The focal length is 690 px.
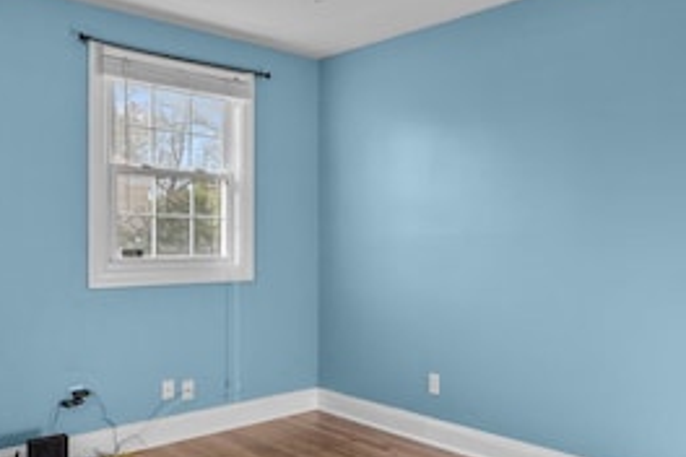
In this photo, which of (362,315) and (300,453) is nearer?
(300,453)

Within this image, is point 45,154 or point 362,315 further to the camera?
point 362,315

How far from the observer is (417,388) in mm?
4200

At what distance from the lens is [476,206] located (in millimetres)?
3844

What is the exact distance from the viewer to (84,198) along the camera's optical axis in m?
3.98

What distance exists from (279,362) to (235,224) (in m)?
0.98

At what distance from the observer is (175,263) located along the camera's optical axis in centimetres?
433

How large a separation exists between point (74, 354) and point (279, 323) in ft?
4.30

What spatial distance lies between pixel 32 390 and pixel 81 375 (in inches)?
9.7

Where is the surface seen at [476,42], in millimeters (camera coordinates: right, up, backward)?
(784, 1055, -3854)

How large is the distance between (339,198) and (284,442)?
1.67 m

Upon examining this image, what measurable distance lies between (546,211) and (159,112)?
236 centimetres

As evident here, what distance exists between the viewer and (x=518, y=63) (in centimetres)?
361

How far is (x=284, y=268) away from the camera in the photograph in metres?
4.83

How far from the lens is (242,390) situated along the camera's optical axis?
15.0ft

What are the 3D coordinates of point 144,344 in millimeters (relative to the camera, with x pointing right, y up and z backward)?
(-1112, -674, -4184)

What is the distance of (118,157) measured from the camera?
4113 millimetres

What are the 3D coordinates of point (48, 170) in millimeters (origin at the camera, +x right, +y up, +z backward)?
(-1505, 303, -3878)

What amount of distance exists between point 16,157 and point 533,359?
2857 millimetres

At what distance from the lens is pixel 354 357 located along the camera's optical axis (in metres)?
4.67

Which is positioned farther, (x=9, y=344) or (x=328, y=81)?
(x=328, y=81)
